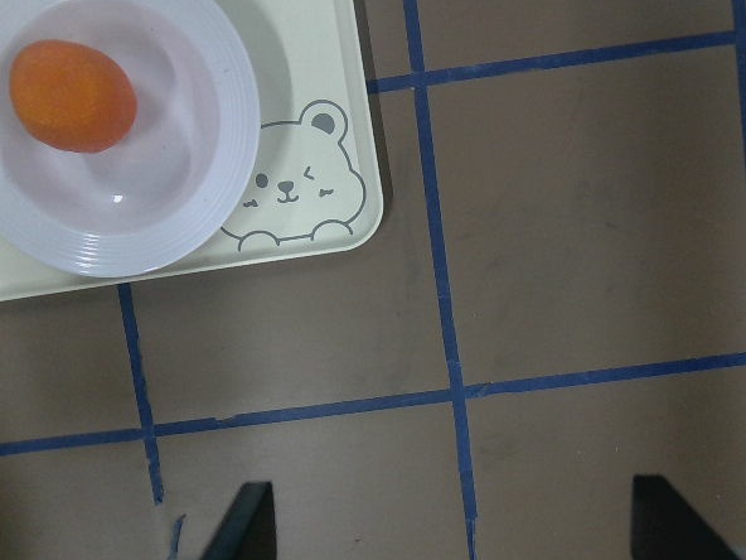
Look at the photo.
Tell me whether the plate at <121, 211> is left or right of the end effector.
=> left
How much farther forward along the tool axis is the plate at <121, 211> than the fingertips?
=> approximately 290 mm
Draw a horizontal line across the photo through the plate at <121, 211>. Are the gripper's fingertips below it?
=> yes
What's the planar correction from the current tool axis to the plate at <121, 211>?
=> left by 227 mm and up by 78 mm
